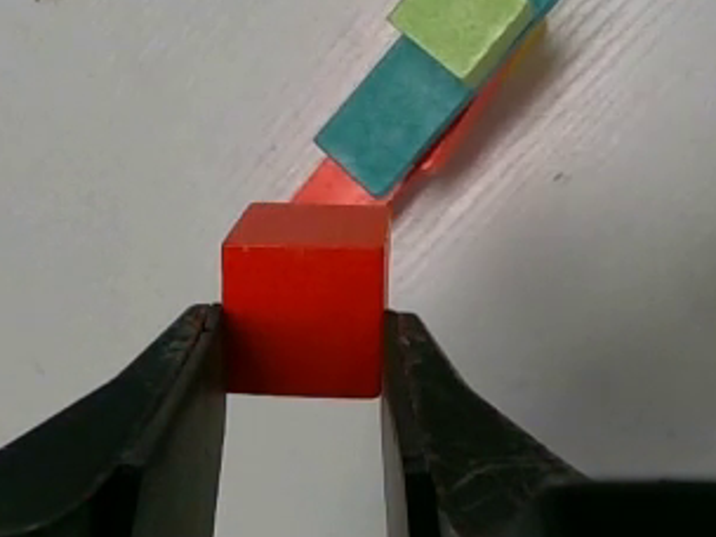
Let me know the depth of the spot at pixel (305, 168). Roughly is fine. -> Approximately 322 millimeters
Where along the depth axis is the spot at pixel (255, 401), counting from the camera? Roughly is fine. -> Approximately 333 millimeters
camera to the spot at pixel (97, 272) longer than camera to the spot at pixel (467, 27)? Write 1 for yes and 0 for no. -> 1
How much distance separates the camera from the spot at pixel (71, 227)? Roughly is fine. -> Approximately 343 millimeters
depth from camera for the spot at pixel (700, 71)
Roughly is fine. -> Approximately 291 millimeters
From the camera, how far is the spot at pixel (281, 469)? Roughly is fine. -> Approximately 334 millimeters
